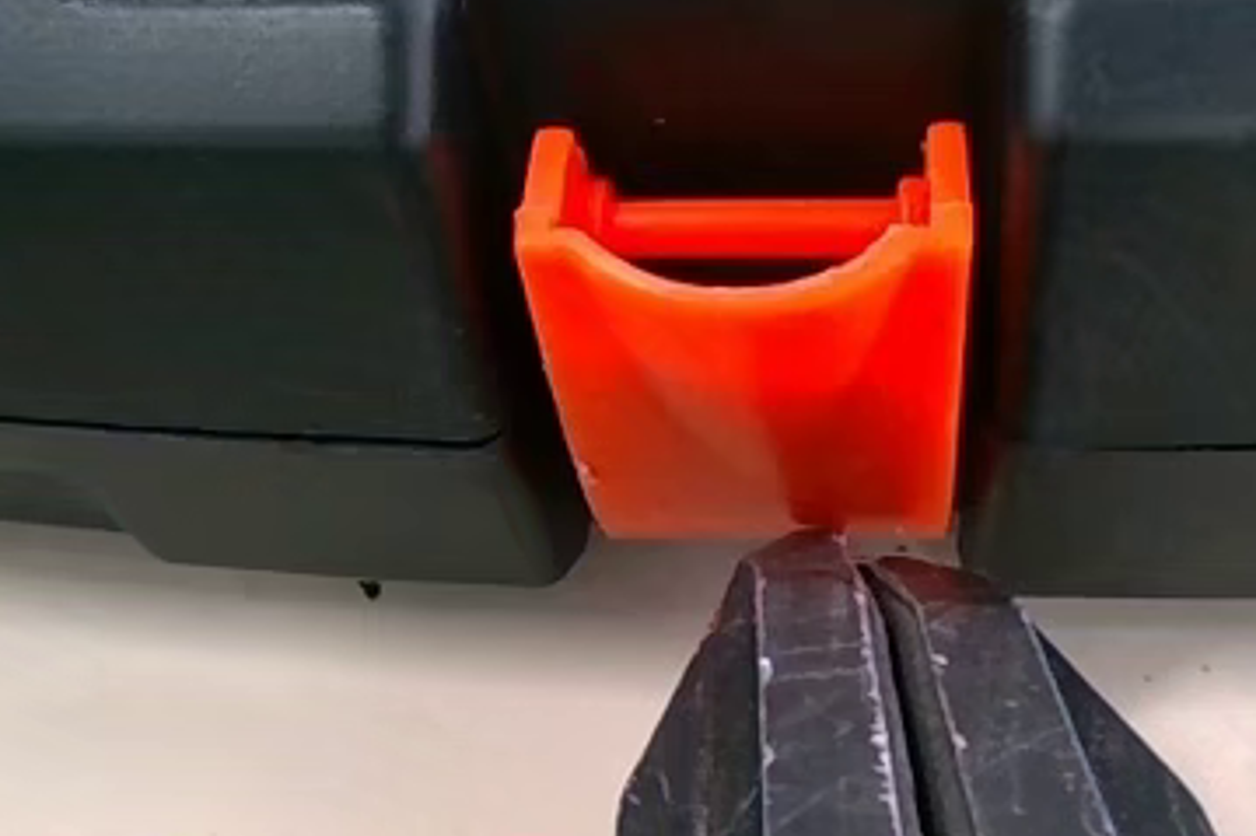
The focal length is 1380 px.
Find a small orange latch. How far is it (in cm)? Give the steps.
Pixel: (725, 404)
Opposite edges: (541, 333), (964, 328)
Span in pixels = √((964 - 541)² + (333 - 328)²) = 423 px
True span ≈ 2.5 cm
Depth = focal length × true span / span in pixels = 1380 × 2.5 / 423 = 8.2 cm
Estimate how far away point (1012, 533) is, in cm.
10.3
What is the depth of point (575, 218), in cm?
8.1
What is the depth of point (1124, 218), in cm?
7.4
